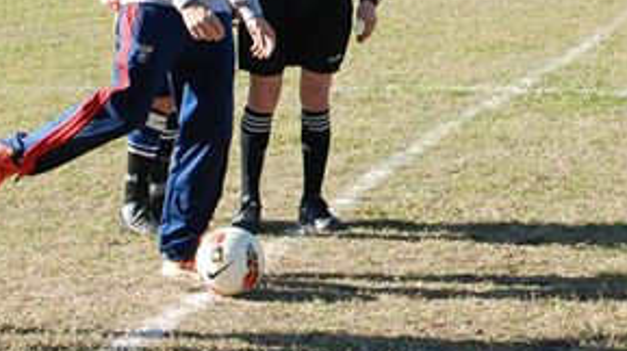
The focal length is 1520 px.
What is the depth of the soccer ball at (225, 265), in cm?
554.3
